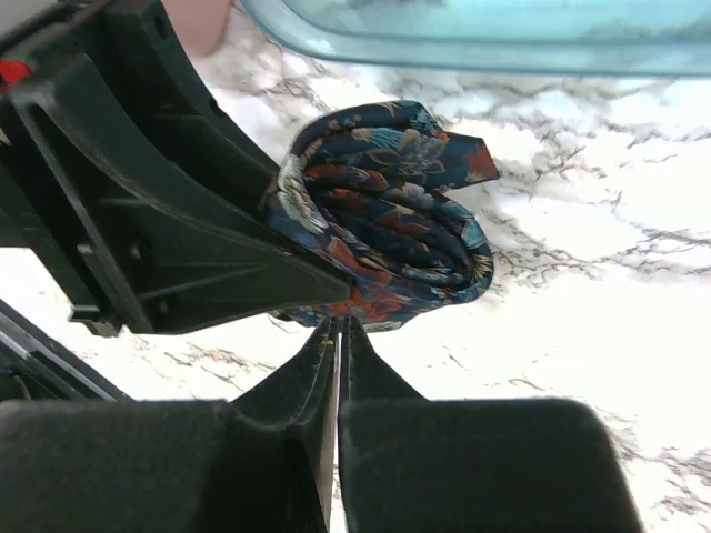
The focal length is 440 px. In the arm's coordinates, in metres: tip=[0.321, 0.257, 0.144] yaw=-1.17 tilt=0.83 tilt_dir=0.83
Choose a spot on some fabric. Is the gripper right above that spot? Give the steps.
Fabric: pixel (353, 194)
Spot straight below the gripper: (372, 308)
Error right in the image ≈ -0.004 m
Error up in the image ≈ 0.045 m
Image right, in the arm's axes = (cos(yaw), sin(yaw)) = (cos(-1.17), sin(-1.17)) = (0.390, -0.921)
Image up, in the arm's axes = (-sin(yaw), cos(yaw)) = (0.921, 0.390)
Move = error right × image right + error up × image up = -0.004 × (0.390, -0.921) + 0.045 × (0.921, 0.390) = (0.040, 0.021) m
Target = tip + move = (0.321, 0.257) + (0.040, 0.021) = (0.361, 0.278) m
Distance to move = √(0.040² + 0.021²) = 0.045 m
Lined up (within 0.02 m)? 0.045 ≥ 0.02, so no
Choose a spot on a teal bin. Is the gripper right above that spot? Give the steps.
Teal bin: pixel (608, 38)
Spot straight below the gripper: (372, 308)
Error right in the image ≈ 0.086 m
Error up in the image ≈ 0.122 m
Image right, in the arm's axes = (cos(yaw), sin(yaw)) = (cos(-1.17), sin(-1.17)) = (0.390, -0.921)
Image up, in the arm's axes = (-sin(yaw), cos(yaw)) = (0.921, 0.390)
Move = error right × image right + error up × image up = 0.086 × (0.390, -0.921) + 0.122 × (0.921, 0.390) = (0.146, -0.032) m
Target = tip + move = (0.321, 0.257) + (0.146, -0.032) = (0.467, 0.225) m
Distance to move = √(0.146² + (-0.032)²) = 0.149 m
Lined up (within 0.02 m)? 0.149 ≥ 0.02, so no
